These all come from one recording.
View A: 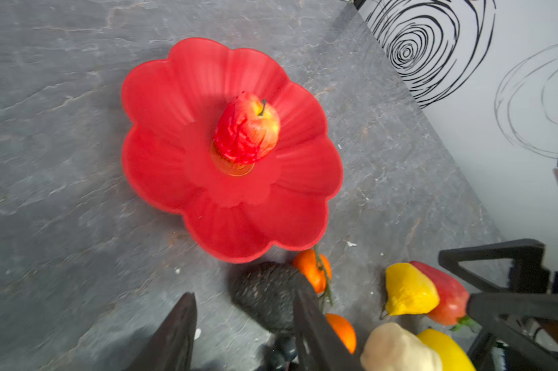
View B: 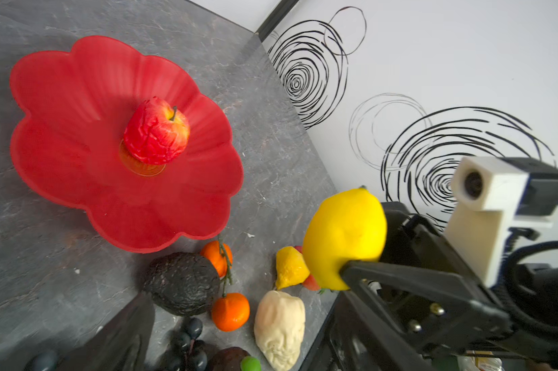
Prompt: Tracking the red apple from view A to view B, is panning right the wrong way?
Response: Yes

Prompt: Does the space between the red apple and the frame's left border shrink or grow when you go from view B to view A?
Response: Grow

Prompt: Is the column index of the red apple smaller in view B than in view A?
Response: Yes

